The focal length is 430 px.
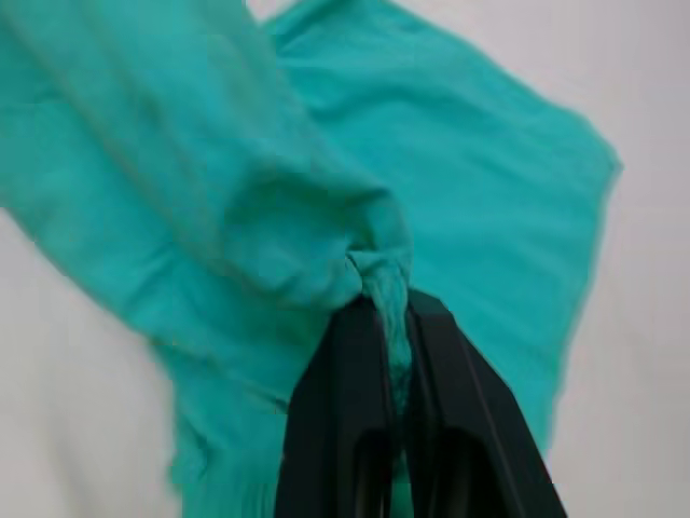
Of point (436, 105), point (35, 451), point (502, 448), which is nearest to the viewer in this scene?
point (502, 448)

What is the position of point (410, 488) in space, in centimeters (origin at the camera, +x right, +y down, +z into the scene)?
(1.1, 3.8, 7.0)

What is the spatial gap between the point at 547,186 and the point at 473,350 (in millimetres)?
226

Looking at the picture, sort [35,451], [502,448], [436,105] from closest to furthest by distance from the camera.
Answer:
1. [502,448]
2. [35,451]
3. [436,105]

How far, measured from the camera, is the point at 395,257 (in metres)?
0.09

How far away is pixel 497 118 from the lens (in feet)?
0.87

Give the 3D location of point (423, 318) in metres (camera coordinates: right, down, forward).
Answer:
(0.015, 0.011, 0.076)

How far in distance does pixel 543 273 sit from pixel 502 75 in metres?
0.15

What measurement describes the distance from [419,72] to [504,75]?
3.24 inches

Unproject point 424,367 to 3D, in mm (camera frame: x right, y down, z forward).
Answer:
(14, 18, 69)

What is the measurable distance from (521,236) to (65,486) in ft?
0.83

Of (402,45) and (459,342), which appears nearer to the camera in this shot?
(459,342)

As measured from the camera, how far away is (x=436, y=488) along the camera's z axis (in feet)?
0.21

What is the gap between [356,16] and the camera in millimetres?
250

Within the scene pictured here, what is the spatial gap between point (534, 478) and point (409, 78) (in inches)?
9.10

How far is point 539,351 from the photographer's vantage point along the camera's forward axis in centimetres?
22.4

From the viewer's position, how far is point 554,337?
0.23 m

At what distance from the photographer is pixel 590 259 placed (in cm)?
26.4

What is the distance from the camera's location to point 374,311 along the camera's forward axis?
7.8 cm

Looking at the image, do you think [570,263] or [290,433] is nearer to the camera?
[290,433]

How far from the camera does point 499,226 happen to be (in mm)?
238

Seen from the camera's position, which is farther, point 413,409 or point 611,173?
point 611,173

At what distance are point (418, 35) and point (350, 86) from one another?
7.5 centimetres
